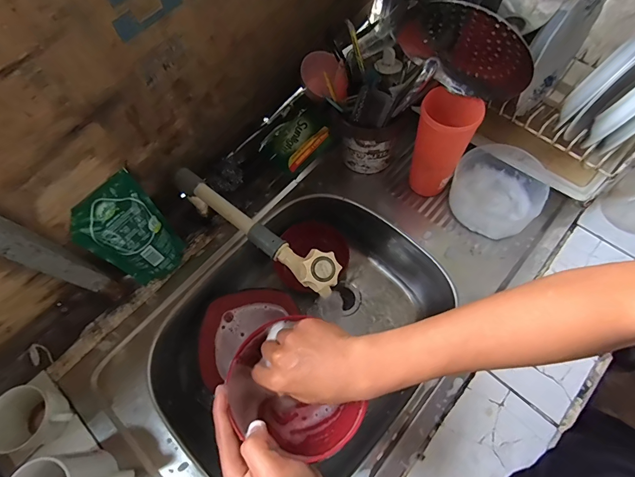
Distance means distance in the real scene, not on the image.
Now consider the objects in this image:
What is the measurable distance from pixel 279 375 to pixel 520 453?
367 millimetres

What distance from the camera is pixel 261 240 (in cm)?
49.7

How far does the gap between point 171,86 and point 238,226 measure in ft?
0.68

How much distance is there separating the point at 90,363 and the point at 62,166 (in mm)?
322

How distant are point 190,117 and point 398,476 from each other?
0.58 metres

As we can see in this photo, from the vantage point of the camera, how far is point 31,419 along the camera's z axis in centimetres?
51.4

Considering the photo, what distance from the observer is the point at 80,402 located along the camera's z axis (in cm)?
54.0

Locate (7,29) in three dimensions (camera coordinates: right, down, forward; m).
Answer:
(-0.268, -0.180, 0.306)

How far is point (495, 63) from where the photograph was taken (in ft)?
1.40

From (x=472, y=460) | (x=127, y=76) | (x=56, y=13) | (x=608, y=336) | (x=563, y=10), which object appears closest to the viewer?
(x=608, y=336)

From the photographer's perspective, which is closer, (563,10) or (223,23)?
(223,23)

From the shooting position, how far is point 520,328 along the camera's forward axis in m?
0.28

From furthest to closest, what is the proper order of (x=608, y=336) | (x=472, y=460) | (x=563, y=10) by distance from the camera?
(x=563, y=10) > (x=472, y=460) > (x=608, y=336)

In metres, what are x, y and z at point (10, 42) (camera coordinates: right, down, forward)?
(-0.271, -0.173, 0.313)

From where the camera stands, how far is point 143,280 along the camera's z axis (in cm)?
59.6

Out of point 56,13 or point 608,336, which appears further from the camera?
point 56,13

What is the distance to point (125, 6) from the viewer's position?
367 mm

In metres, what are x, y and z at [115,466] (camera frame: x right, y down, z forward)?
(-0.278, 0.312, 0.489)

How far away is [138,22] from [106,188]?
22.1 centimetres

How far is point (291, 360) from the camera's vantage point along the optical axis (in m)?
0.33

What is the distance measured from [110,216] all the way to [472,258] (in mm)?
569

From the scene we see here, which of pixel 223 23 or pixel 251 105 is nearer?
pixel 223 23

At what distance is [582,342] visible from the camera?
0.853 feet
